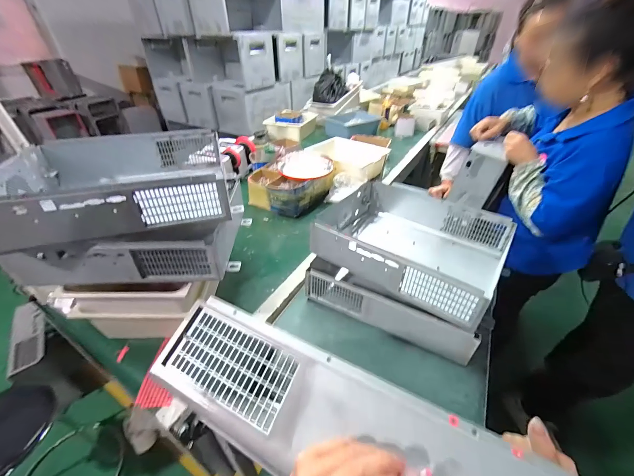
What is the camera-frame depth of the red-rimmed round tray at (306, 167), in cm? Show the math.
Opposite edges: (278, 170), (333, 162)
Actual size across the view ≈ 24.9 cm
Size in the image = √((333 − 278)² + (170 − 162)²) = 56 px
Focal length ≈ 280 px
Distance from the camera = focal length × actual size / size in the image = 280 × 24.9 / 56 = 124.5 cm
